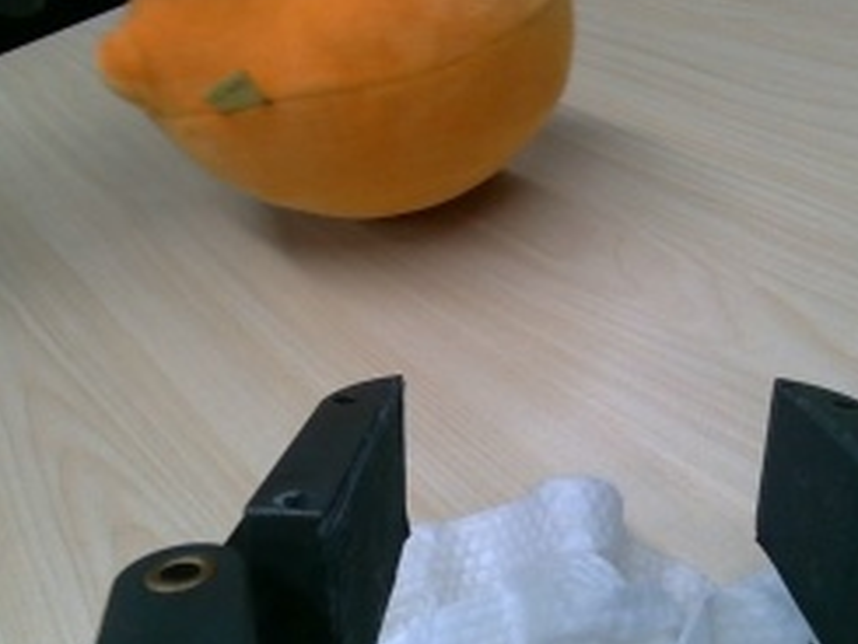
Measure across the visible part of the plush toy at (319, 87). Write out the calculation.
Real span ≈ 14.3 cm
Edge pixels: (113, 87), (562, 87)
Span in pixels = 562 - 113 = 449 px
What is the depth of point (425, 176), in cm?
24.3
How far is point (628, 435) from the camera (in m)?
0.207
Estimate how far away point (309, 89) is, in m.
0.218
